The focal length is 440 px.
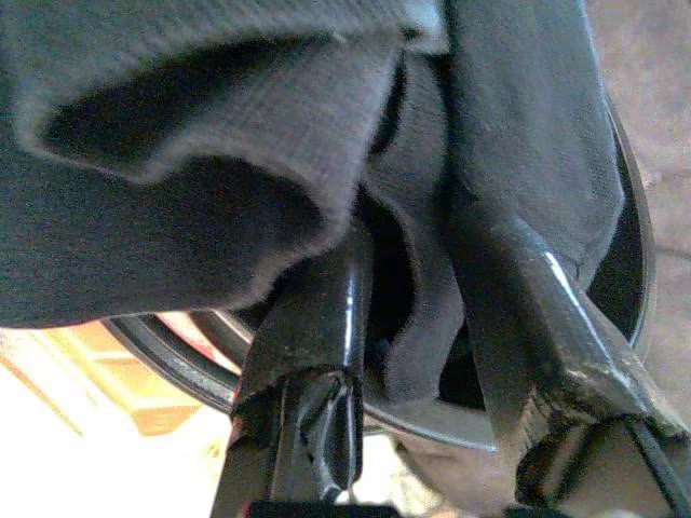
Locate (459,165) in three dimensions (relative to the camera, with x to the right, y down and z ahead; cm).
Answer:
(2.7, -2.1, 10.6)

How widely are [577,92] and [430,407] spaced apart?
0.10 meters

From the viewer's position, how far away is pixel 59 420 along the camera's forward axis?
63.3cm

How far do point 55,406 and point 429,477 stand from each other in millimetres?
665

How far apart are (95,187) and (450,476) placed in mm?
878

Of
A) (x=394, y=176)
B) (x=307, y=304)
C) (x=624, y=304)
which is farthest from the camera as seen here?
(x=624, y=304)

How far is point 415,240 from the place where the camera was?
0.10m

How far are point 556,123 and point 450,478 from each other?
0.83 meters

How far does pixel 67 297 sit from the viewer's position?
0.225 feet

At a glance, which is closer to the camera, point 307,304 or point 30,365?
point 307,304

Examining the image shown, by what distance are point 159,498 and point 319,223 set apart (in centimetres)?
77.2

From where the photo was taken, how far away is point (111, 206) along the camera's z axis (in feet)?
0.22

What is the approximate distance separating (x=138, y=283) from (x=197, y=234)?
1.2 cm

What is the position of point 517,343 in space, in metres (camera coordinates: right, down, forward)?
(0.024, 0.013, 0.063)

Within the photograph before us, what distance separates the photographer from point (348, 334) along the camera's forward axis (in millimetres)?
63

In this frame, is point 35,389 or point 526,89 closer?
point 526,89

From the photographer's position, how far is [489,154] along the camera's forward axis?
0.347 feet

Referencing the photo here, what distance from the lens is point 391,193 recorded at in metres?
0.10

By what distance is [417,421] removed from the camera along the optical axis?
12.0 centimetres

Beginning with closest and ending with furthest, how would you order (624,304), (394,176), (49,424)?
(394,176)
(624,304)
(49,424)

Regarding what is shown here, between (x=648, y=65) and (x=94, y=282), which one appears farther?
(x=648, y=65)

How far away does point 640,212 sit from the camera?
0.895 ft

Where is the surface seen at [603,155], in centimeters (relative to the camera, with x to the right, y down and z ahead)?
(7.7, -2.9, 13.3)
